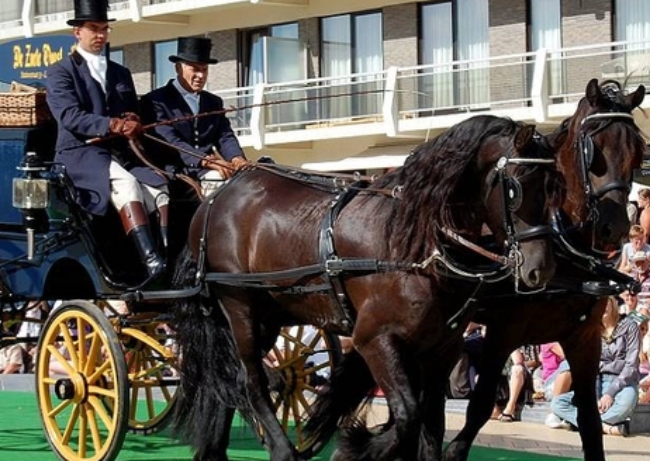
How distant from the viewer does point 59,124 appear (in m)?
10.6

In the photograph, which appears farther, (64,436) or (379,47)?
(379,47)

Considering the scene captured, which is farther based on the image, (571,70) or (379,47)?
(379,47)

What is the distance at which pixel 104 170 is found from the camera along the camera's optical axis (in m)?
10.5

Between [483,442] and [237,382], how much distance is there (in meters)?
3.58

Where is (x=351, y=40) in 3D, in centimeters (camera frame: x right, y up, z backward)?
(48, 355, -2896)

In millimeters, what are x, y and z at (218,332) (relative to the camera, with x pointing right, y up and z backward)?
(-688, -661, -10025)

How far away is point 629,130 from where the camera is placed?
8.39m

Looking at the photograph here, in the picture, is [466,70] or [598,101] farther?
[466,70]

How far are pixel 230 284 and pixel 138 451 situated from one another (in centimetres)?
224

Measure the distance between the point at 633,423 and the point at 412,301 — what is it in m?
5.95

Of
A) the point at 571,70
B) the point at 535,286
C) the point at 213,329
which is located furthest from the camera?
the point at 571,70

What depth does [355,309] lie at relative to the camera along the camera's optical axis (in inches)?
350

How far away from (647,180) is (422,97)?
533cm

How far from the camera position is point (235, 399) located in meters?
9.80

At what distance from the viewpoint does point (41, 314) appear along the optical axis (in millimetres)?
18286

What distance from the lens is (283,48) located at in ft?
96.7

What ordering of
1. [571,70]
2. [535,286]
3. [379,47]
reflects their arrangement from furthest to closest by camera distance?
1. [379,47]
2. [571,70]
3. [535,286]

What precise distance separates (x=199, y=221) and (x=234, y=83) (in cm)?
2023

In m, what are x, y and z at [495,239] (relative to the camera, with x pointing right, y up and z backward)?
(0.92, -0.05, -8.37)

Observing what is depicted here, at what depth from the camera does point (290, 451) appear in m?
9.24

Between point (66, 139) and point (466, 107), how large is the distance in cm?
1521

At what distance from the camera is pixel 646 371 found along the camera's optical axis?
49.2ft
